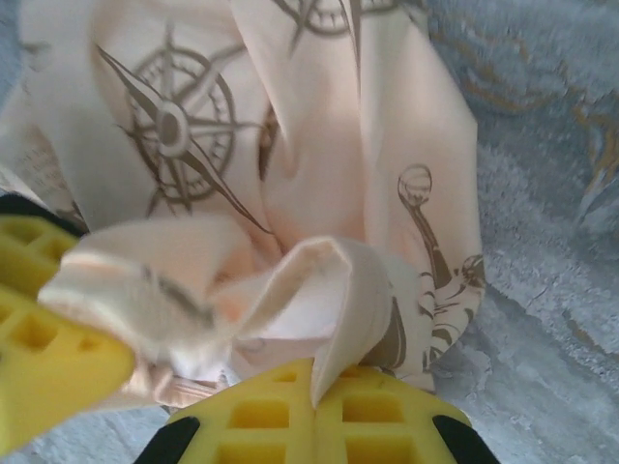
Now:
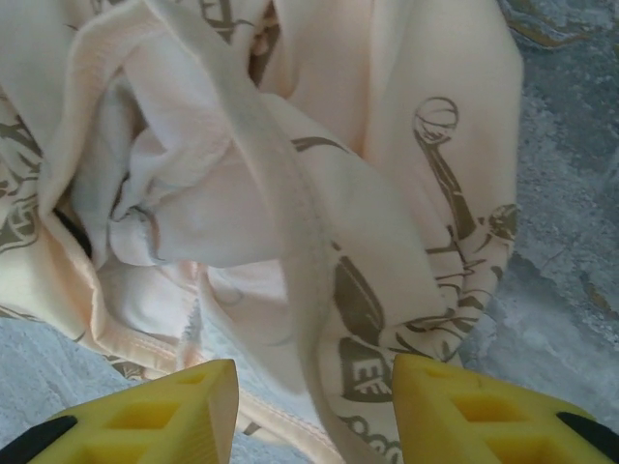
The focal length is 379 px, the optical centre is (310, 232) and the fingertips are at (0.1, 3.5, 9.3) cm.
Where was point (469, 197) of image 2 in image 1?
[445, 251]
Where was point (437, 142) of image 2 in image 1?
[419, 203]
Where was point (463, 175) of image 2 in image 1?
[439, 232]
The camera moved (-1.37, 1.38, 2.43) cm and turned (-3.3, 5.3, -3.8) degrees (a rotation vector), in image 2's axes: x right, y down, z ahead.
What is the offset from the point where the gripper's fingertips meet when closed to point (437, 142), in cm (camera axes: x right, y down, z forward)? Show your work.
Same point in image 1: (419, 203)
Lens distortion: small
Without the rotation = (419, 203) rotated by (3.3, -5.3, 3.8) degrees = (385, 188)
Disparity in x = 385 - 437 = -52 px
Pixels from centre = 385 - 310 = 75 px
Depth = (focal length × move right - pixels from centre × move ahead) / disparity = (379 × (-1.37) - 75 × 2.43) / (-52) = (-519.23 - 182.25) / (-52) = -701.48 / (-52) = 13.5 cm
Right of the camera = (x - centre x) × depth / focal length = (437 - 310) × 13.5 / 379 = 4.5 cm
Down from the camera = (y - centre y) × depth / focal length = (142 - 232) × 13.5 / 379 = -3.2 cm
From the fingertips = (right, down, depth) - fingertips = (4.5, -3.2, 13.5) - (0.1, 3.5, 9.3) = (4.4, -6.7, 4.2) cm
If I closed now, would that point be between the fingertips? no
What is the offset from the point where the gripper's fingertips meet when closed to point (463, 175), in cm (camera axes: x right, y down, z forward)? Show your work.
Same point in image 1: (439, 232)
Lens distortion: small
Without the rotation = (439, 232) rotated by (3.3, -5.3, 3.8) degrees = (402, 218)
Disparity in x = 402 - 463 = -61 px
Pixels from centre = 402 - 310 = 92 px
Depth = (focal length × move right - pixels from centre × move ahead) / disparity = (379 × (-1.37) - 92 × 2.43) / (-61) = (-519.23 - 223.56) / (-61) = -742.79 / (-61) = 12.2 cm
Right of the camera = (x - centre x) × depth / focal length = (463 - 310) × 12.2 / 379 = 4.9 cm
Down from the camera = (y - centre y) × depth / focal length = (175 - 232) × 12.2 / 379 = -1.8 cm
From the fingertips = (right, down, depth) - fingertips = (4.9, -1.8, 12.2) - (0.1, 3.5, 9.3) = (4.8, -5.3, 2.9) cm
If I closed now, would that point be between the fingertips? no
